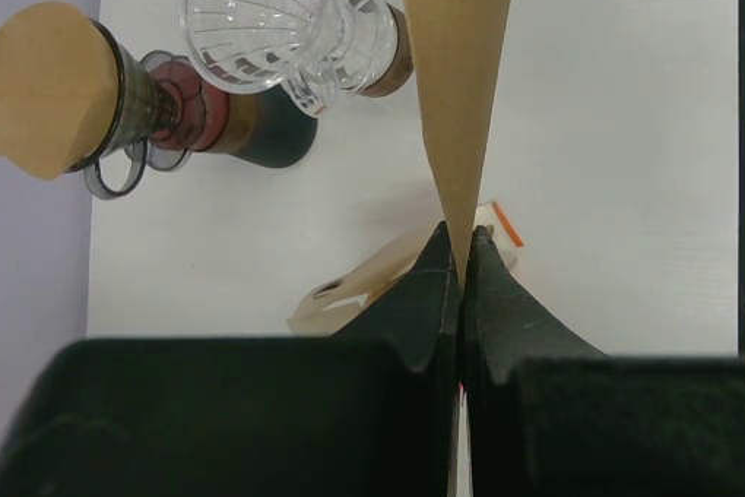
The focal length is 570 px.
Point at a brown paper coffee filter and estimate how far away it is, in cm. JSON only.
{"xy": [50, 67], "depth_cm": 35.9}
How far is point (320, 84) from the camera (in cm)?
33.4
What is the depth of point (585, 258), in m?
0.448
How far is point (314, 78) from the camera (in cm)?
33.0
